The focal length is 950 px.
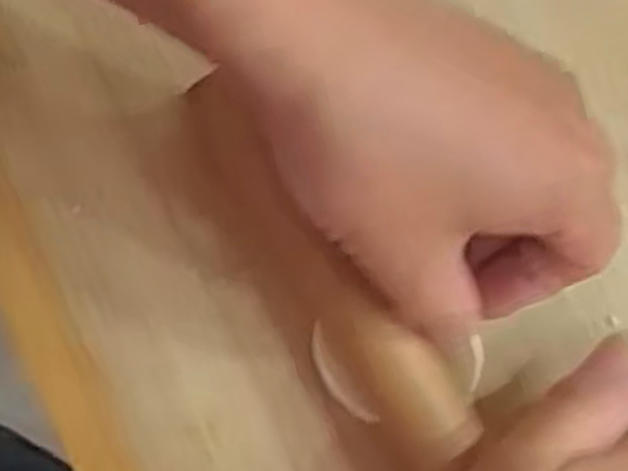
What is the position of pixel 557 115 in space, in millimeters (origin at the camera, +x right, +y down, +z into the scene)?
(60, -31, 254)

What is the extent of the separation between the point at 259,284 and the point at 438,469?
0.08 meters

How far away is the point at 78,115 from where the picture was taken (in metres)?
0.32

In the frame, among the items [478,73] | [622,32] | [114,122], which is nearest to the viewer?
[478,73]

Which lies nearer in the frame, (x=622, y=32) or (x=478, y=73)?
(x=478, y=73)

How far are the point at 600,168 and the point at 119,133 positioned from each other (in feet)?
0.51

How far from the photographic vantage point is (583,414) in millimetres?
295

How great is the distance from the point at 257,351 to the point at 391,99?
0.12 metres

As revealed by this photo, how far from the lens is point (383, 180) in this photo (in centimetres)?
24.0

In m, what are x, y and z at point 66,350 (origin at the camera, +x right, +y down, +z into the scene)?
(-0.082, 0.038, 0.310)

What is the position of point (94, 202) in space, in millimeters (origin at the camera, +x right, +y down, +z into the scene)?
(-75, -11, 319)

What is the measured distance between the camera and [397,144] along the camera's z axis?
0.23m

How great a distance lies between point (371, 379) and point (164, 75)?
12.2 cm

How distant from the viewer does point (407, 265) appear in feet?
0.85

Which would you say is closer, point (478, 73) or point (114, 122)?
point (478, 73)

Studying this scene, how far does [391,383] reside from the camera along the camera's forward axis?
1.003ft

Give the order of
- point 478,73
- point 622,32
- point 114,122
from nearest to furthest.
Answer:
1. point 478,73
2. point 114,122
3. point 622,32

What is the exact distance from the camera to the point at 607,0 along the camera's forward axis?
0.37 m

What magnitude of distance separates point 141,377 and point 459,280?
0.358 feet

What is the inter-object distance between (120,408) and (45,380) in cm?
2.6

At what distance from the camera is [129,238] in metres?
0.32

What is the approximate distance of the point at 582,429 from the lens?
292 millimetres
